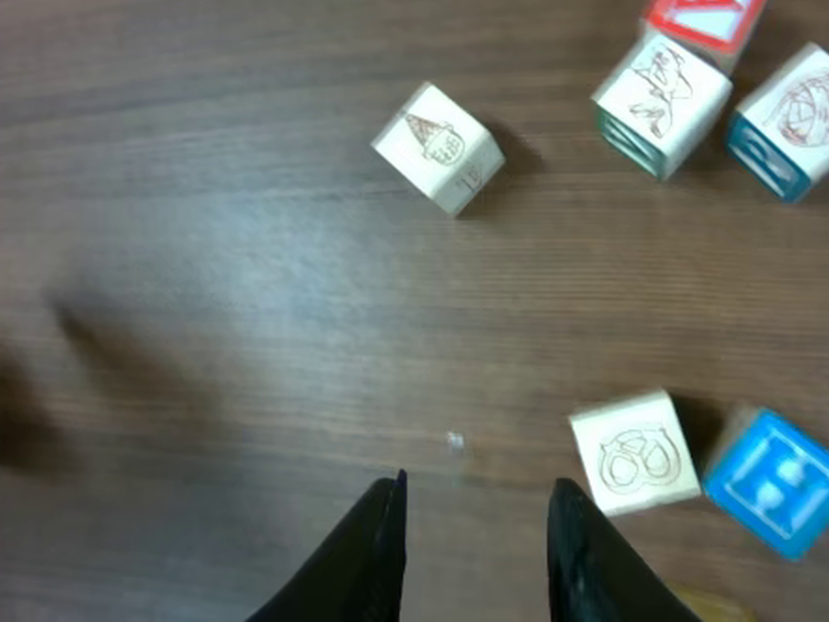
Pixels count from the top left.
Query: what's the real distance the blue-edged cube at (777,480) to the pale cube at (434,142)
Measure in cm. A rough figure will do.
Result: roughly 15 cm
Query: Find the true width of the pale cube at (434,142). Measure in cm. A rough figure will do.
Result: About 4 cm.
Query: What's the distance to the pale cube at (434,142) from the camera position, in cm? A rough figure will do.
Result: Approximately 20 cm.
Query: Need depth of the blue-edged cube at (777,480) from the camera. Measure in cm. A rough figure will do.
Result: Estimated at 17 cm.
